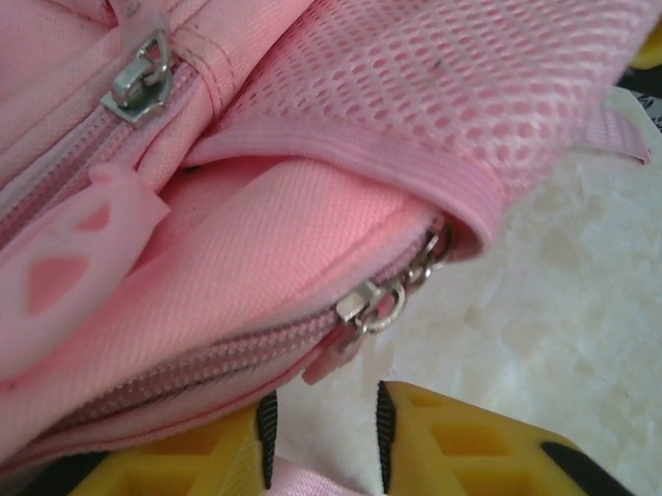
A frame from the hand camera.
Which sits in front relative to the camera, pixel (213, 420) or pixel (592, 397)?
Pixel (213, 420).
Estimate the camera's range to pixel (442, 331). Give it in m.
About 0.214 m.
Depth estimate for pixel (584, 376), please. Give it in m.
About 0.235 m.
